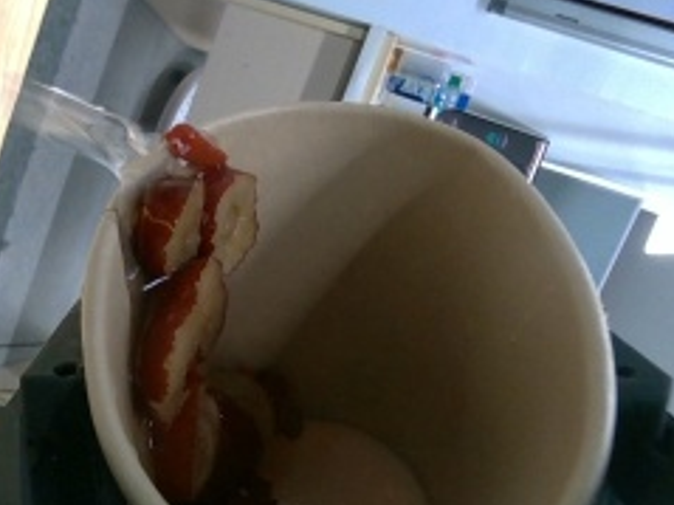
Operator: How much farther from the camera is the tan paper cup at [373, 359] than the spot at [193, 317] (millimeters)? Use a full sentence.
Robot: The depth offset of the tan paper cup at [373, 359] relative to the spot at [193, 317] is 57 millimetres.
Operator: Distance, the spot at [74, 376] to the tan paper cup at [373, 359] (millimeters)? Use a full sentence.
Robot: The tan paper cup at [373, 359] lies at a distance from the spot at [74, 376] of about 81 millimetres.
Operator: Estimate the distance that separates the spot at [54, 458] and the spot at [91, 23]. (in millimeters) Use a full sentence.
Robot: A straight line from the spot at [54, 458] to the spot at [91, 23] would be 1626 millimetres long.
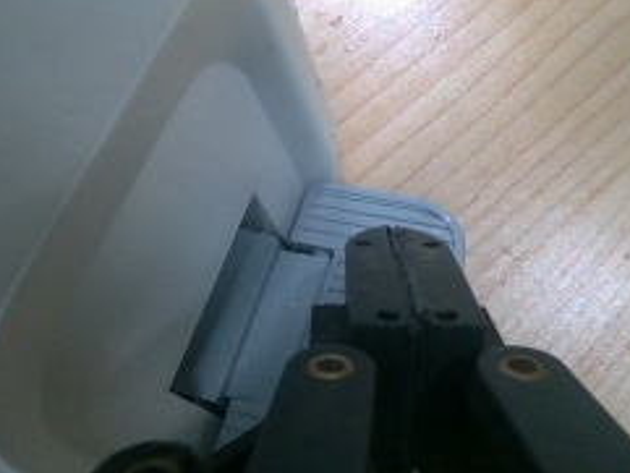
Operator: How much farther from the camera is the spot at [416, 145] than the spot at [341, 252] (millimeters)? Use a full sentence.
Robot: The depth offset of the spot at [416, 145] relative to the spot at [341, 252] is 38 millimetres.
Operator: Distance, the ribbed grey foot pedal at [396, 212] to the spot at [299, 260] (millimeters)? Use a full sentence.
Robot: The spot at [299, 260] lies at a distance from the ribbed grey foot pedal at [396, 212] of about 22 millimetres.
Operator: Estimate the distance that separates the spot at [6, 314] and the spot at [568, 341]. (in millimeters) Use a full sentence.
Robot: A straight line from the spot at [6, 314] to the spot at [568, 341] would be 98 millimetres long.
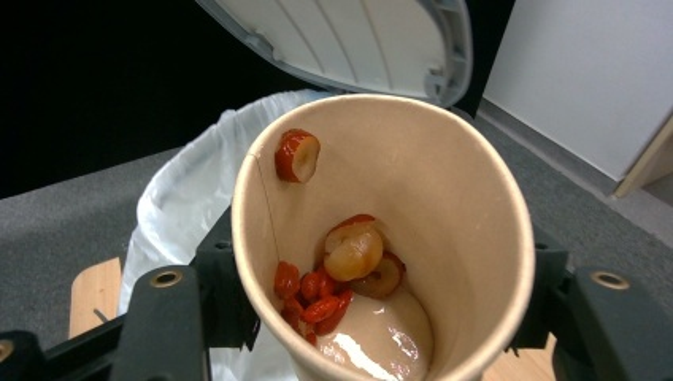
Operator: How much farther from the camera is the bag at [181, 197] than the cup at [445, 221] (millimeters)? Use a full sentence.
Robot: The depth offset of the bag at [181, 197] relative to the cup at [445, 221] is 159 millimetres.
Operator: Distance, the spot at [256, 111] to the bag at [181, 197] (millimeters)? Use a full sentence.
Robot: The bag at [181, 197] lies at a distance from the spot at [256, 111] of about 106 millimetres.
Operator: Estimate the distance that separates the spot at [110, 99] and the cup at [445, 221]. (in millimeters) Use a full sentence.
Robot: A straight line from the spot at [110, 99] to the cup at [445, 221] would be 1227 millimetres long.
